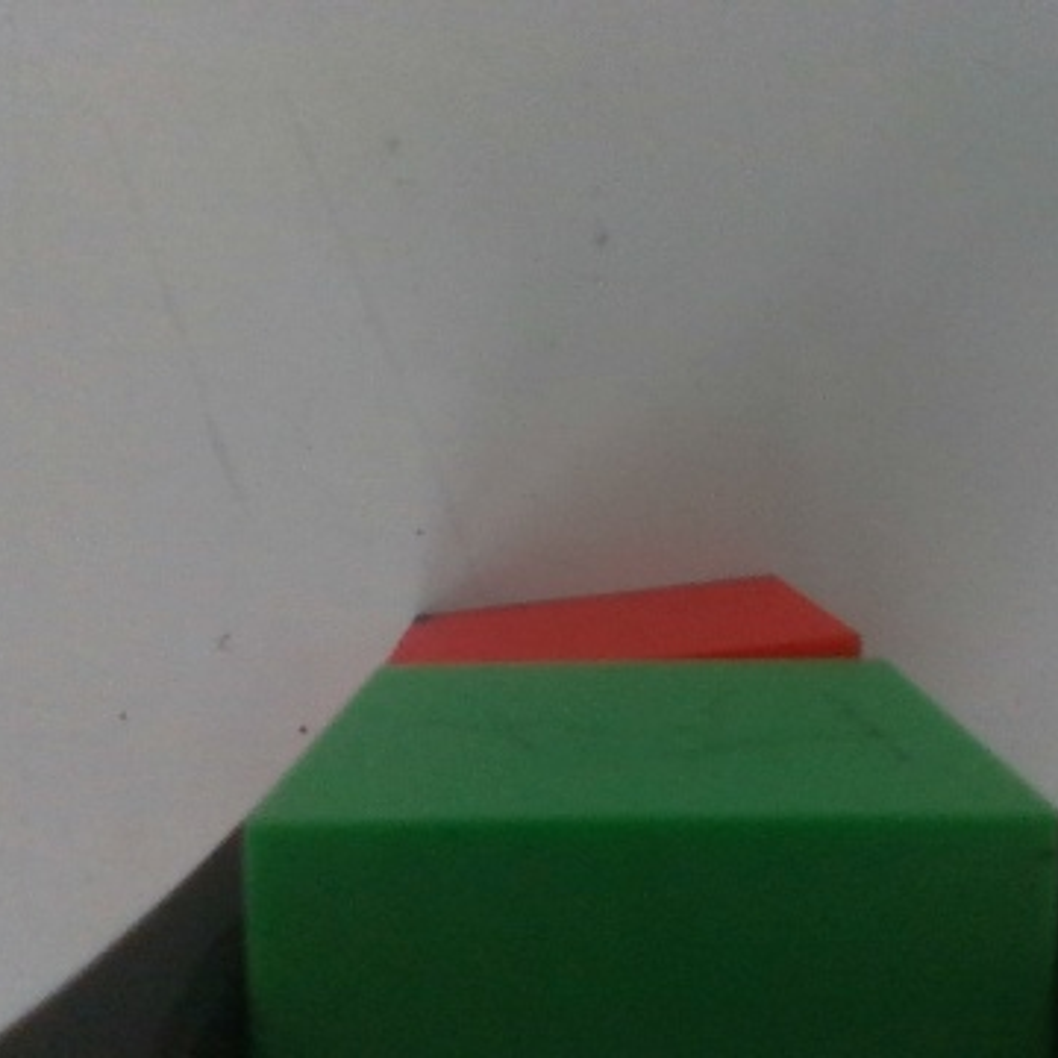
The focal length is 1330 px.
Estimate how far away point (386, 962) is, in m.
0.097
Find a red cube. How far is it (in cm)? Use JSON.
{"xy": [627, 624], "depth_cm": 17.0}
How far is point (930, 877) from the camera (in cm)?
9.8
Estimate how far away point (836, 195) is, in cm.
18.4
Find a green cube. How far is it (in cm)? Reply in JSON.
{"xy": [650, 853], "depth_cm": 9.9}
